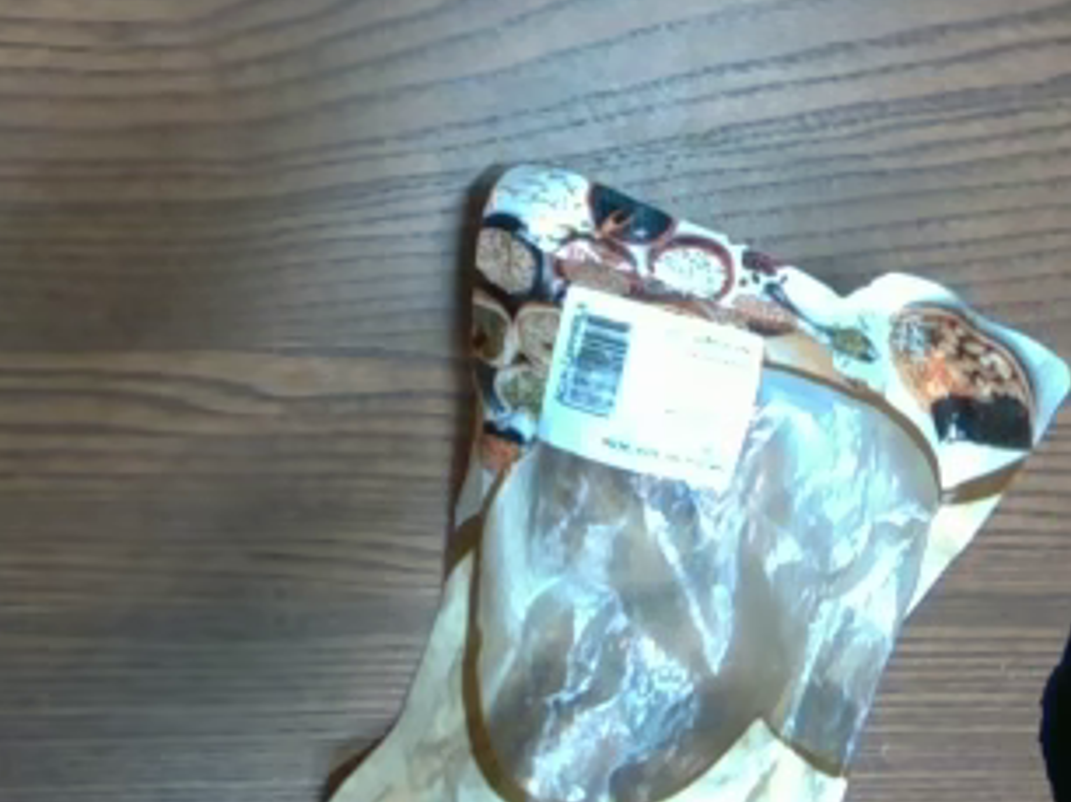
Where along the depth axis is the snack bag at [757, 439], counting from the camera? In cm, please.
Somewhere near 27.2 cm.
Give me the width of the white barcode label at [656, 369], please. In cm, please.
Around 4.8 cm, I'd say.
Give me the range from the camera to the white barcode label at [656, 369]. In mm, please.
The camera is 271 mm from the white barcode label at [656, 369].
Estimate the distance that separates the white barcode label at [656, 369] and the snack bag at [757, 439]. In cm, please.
Looks like 3.0 cm.
